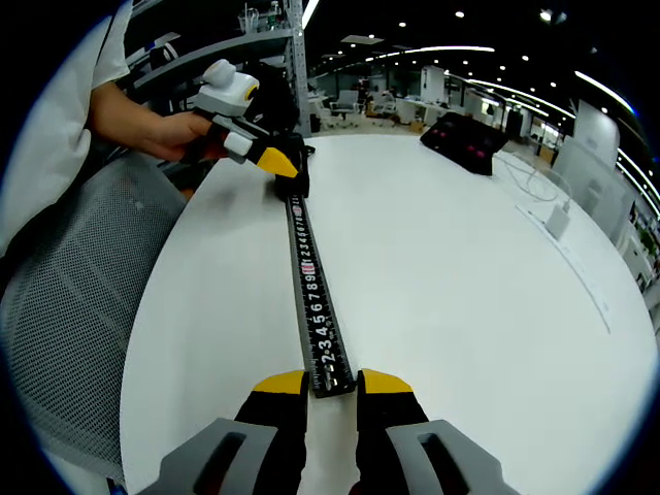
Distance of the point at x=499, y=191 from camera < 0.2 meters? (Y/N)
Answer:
N
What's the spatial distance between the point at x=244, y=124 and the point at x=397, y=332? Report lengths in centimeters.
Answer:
Approximately 31.7 centimeters
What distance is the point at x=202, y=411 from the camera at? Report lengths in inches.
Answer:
Approximately 4.0 inches
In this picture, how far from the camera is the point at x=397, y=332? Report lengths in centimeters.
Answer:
Approximately 14.6 centimeters
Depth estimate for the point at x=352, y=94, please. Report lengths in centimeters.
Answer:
Approximately 385.2 centimeters
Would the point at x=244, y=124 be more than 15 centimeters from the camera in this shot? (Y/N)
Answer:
Y
